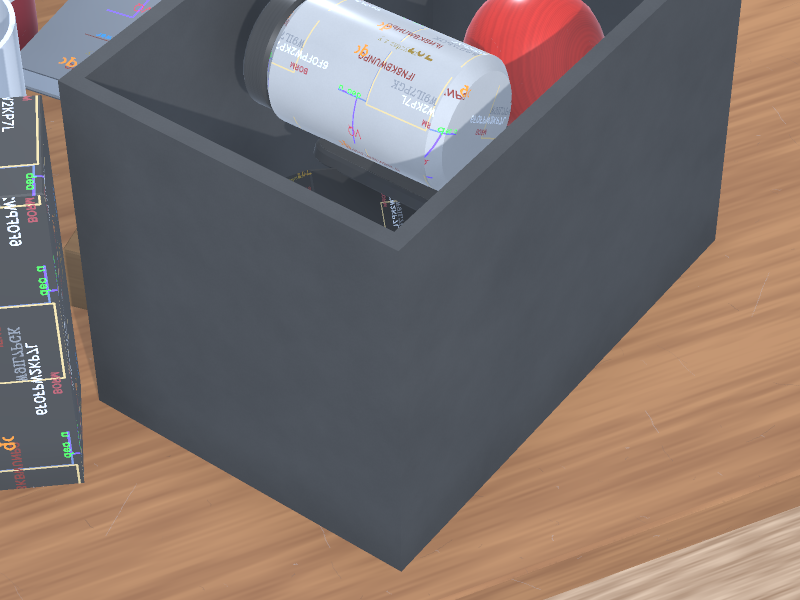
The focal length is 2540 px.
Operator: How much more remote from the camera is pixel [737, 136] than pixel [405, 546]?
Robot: Roughly 0.24 m farther from the camera.
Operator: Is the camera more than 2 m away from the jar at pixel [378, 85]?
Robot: No
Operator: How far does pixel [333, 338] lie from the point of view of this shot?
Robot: About 1.19 m.
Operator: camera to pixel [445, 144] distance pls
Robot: Its depth is about 1.22 m.
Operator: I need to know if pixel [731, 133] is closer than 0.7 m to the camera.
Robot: No
